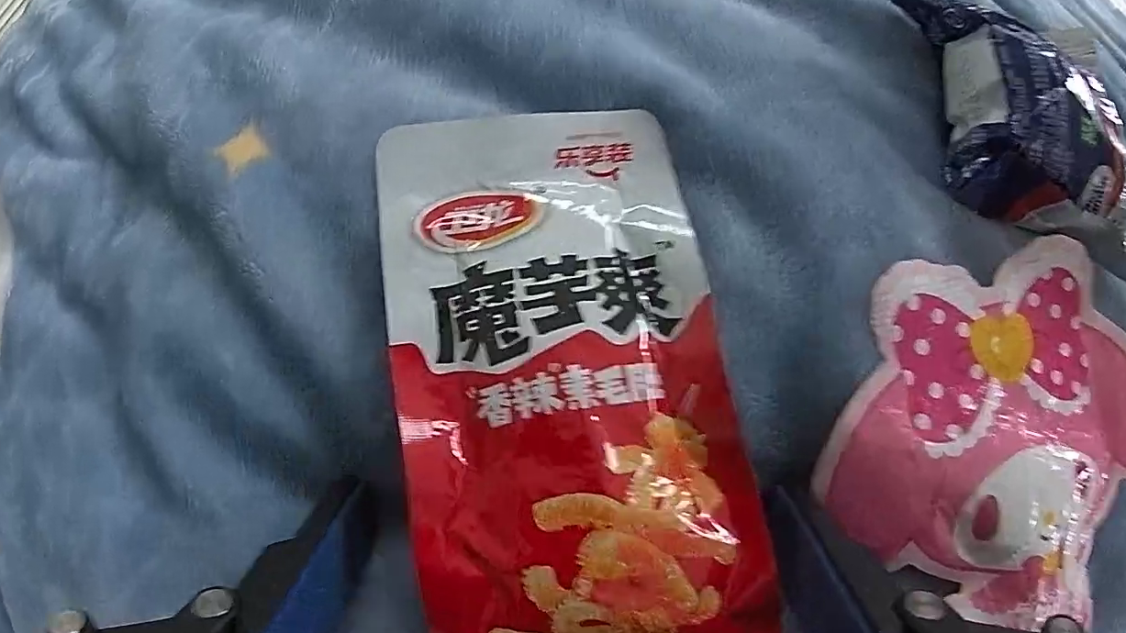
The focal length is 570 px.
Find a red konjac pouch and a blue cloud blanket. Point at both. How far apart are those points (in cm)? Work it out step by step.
Red konjac pouch: at (594, 556), depth ≈ 8.6 cm
Blue cloud blanket: at (125, 357), depth ≈ 10.3 cm
Offset across the image ≈ 11.2 cm
Depth offset = 10.3 − 8.6 = 1.7 cm
Distance = √(offset across the image² + depth offset²) = √(11.2² + 1.7²) = 11.3 cm
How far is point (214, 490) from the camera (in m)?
0.09
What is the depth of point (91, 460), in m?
0.10
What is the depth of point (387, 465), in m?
0.09
